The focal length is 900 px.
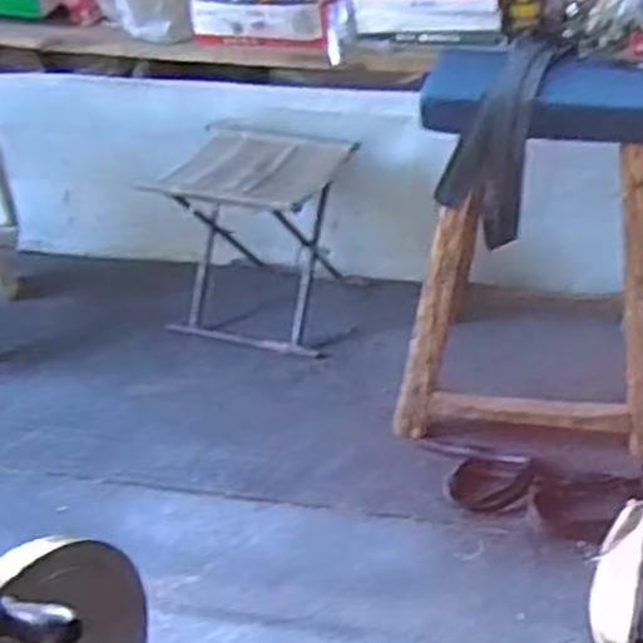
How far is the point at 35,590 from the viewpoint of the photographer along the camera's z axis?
49.0 centimetres

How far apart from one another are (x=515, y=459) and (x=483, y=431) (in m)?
0.074

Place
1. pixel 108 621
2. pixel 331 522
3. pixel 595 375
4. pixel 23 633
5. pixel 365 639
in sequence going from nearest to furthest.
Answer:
pixel 23 633
pixel 108 621
pixel 365 639
pixel 331 522
pixel 595 375

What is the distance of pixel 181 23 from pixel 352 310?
19.81 inches

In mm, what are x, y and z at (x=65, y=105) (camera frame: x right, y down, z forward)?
(-405, -343, 1569)

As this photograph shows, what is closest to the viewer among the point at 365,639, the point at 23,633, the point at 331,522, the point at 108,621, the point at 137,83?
the point at 23,633

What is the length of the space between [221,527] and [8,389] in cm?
47.5

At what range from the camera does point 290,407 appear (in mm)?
1324

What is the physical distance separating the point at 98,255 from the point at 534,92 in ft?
3.073

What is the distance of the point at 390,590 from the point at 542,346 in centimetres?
51.3

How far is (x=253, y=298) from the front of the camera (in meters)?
1.481

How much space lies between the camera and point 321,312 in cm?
148.8

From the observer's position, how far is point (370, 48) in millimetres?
1398

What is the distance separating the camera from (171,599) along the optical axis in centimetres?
106.2

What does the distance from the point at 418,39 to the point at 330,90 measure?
0.154 metres

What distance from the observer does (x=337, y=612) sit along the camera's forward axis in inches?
40.72

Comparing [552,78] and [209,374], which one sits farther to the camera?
[209,374]

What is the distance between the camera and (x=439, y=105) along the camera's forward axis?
1.061 metres

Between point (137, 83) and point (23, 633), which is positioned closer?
point (23, 633)

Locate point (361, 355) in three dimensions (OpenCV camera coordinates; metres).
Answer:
(0.064, 0.054, 1.404)

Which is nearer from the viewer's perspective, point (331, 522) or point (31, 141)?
point (331, 522)

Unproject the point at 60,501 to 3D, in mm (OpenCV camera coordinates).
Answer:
(-335, 238, 1215)

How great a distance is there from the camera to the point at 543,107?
40.47 inches
